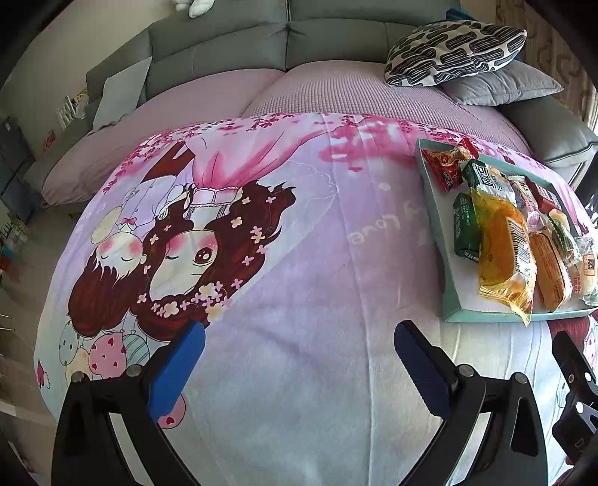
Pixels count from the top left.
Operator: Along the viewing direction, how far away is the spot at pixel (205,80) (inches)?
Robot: 26.1 in
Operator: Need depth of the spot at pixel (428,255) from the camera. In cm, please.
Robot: 18.7 cm
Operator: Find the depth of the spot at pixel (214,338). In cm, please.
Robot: 17.1 cm
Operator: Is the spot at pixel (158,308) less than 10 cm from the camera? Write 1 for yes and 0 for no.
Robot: 0
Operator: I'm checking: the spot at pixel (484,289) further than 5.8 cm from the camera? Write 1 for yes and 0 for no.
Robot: 1
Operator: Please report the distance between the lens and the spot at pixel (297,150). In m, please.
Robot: 0.287 m
